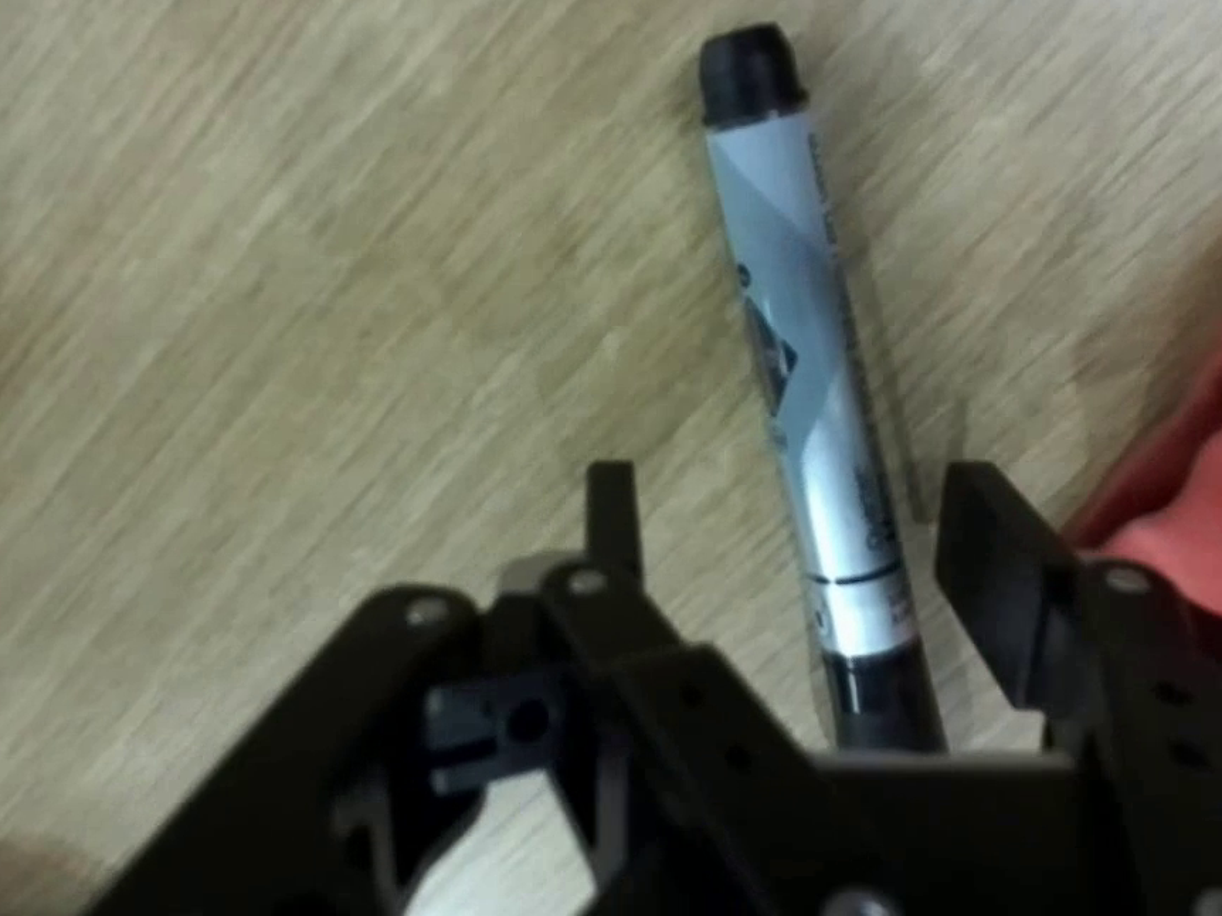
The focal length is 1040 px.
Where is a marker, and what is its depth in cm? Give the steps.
Position in the image: (817, 363)
Edges: (770, 404), (863, 384)
Span in the image = √((863 − 770)² + (404 − 384)²) = 95 px
Real span ≈ 1.4 cm
Depth = focal length × real span / span in the image = 1040 × 1.4 / 95 = 15.3 cm
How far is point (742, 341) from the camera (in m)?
0.171
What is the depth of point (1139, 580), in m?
0.124
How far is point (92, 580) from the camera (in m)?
0.190
